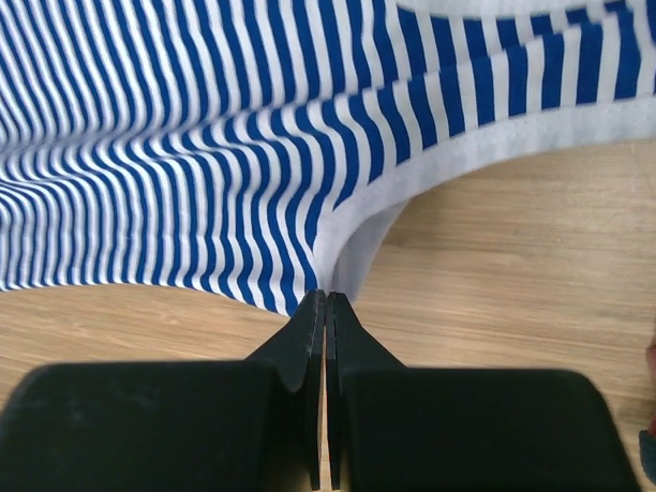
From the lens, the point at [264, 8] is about 15 cm away.
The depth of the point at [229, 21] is 15 cm.
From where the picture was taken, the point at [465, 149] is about 14 cm away.
